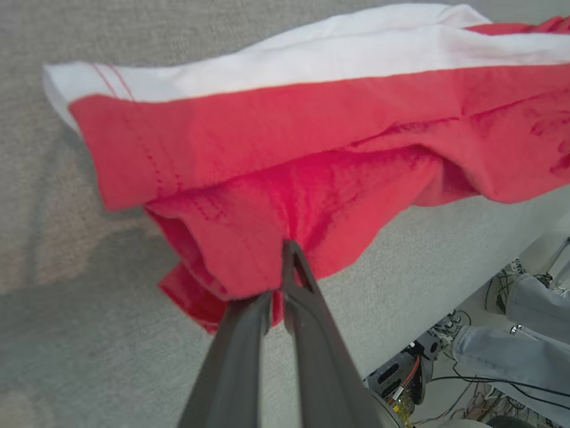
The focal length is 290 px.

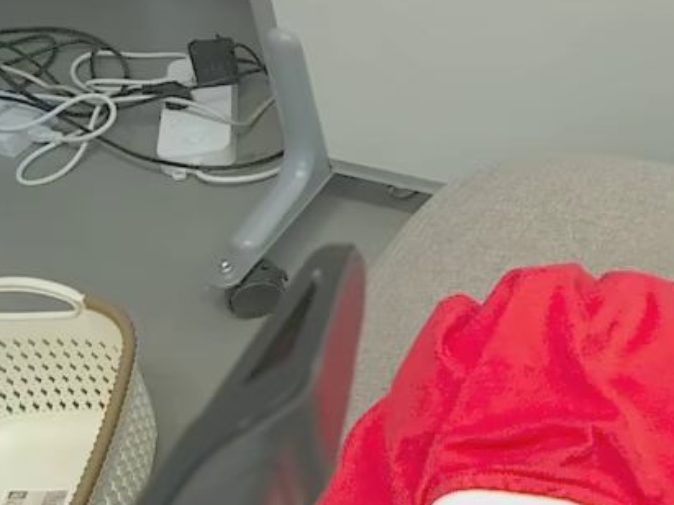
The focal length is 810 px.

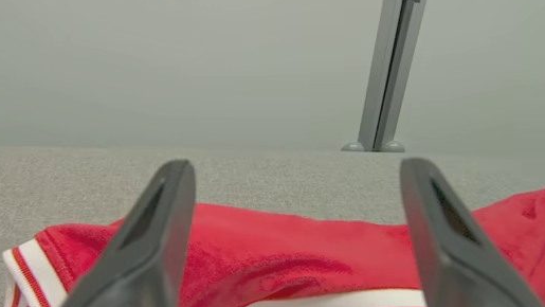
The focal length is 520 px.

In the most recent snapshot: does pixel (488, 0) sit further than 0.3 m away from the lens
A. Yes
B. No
A
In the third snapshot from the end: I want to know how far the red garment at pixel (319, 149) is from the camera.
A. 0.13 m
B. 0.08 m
A
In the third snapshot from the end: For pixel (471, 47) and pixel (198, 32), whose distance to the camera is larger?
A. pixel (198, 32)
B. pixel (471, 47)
B
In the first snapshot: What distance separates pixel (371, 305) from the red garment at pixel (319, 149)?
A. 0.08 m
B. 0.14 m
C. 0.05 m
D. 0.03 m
B
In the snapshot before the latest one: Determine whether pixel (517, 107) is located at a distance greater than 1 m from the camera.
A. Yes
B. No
B
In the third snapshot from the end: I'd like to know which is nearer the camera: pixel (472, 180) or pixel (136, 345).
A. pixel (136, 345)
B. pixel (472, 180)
A
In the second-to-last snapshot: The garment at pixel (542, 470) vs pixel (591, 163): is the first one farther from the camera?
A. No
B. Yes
A
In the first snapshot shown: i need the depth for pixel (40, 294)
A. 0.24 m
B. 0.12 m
B
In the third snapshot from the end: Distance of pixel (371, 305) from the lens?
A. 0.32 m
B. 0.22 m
B
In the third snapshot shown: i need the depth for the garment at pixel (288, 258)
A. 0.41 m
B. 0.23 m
B
